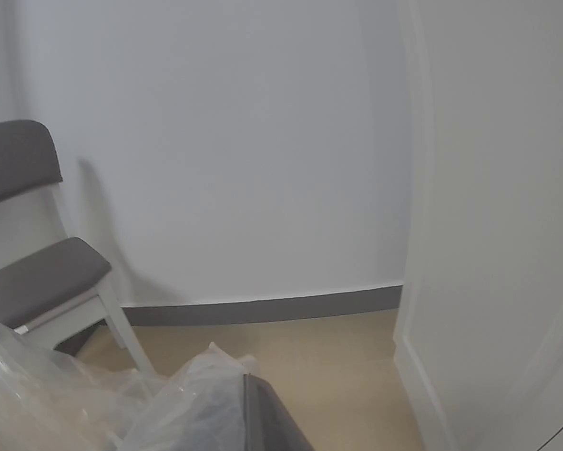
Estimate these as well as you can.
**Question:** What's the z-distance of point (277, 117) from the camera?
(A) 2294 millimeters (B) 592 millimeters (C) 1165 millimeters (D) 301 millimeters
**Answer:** (B) 592 millimeters

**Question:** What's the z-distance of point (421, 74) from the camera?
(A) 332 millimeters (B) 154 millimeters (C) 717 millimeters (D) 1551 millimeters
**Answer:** (A) 332 millimeters

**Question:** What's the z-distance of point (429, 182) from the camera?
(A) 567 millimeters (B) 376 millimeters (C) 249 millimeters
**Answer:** (B) 376 millimeters

